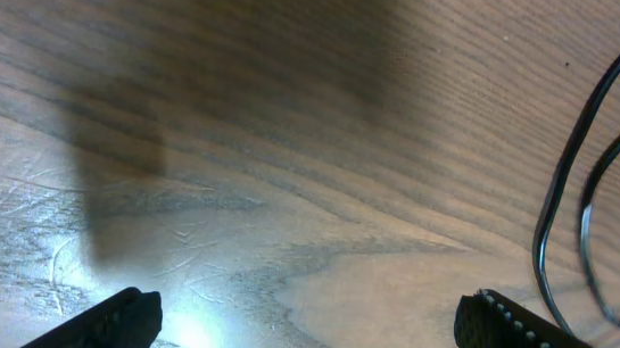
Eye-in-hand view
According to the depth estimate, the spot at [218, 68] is 0.13 metres from the camera.
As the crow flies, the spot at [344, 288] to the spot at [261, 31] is 0.11 metres.
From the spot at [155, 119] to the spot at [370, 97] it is 0.08 metres.
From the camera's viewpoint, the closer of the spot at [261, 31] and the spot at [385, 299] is the spot at [261, 31].
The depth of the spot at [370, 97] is 0.15 metres.
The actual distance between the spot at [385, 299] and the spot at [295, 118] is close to 0.10 metres.
